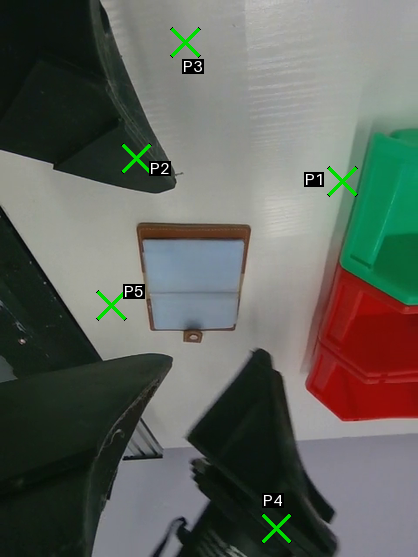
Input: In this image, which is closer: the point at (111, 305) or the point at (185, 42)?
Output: The point at (185, 42).
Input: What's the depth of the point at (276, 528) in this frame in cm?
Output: 19.0 centimetres.
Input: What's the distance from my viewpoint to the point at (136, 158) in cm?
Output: 11.0 centimetres.
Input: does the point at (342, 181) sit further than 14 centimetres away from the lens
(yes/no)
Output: Yes.
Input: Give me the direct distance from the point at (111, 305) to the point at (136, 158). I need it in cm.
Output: 29.5 centimetres.
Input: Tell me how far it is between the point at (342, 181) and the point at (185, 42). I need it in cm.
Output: 15.4 centimetres.
